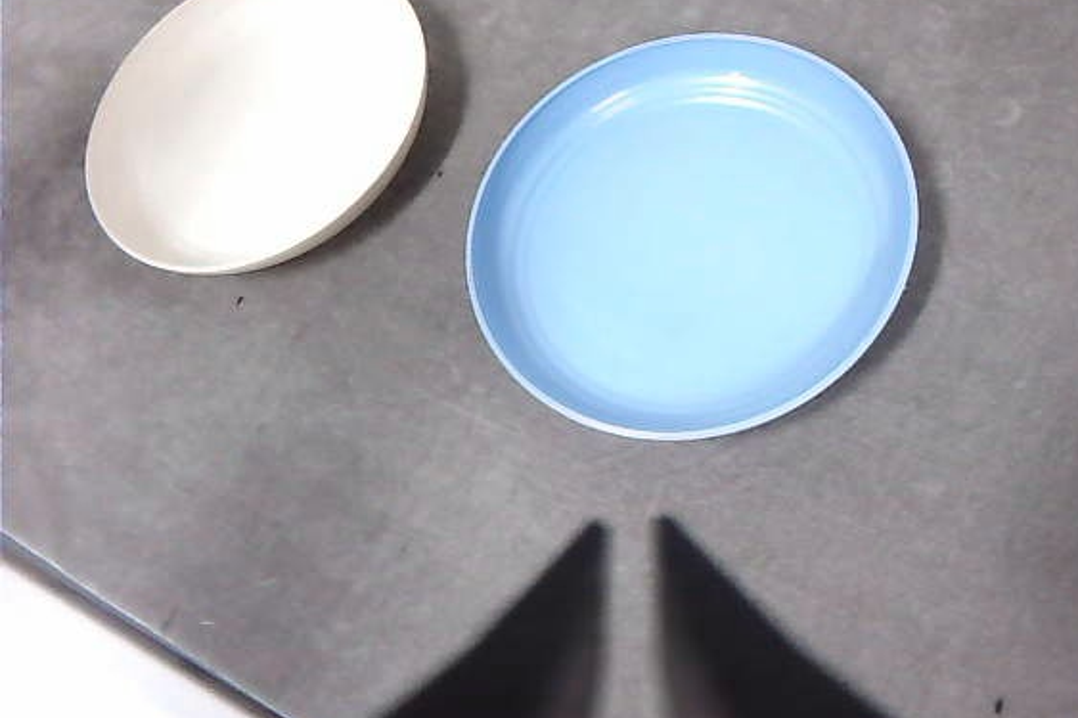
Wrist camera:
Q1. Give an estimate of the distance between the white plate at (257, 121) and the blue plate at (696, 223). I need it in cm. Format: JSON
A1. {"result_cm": 26.5}

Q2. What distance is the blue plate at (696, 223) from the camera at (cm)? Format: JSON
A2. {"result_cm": 40.1}

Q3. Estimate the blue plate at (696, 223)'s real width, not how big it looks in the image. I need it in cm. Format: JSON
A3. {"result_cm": 19.8}

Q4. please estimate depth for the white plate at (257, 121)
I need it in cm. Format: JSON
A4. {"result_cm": 49.0}

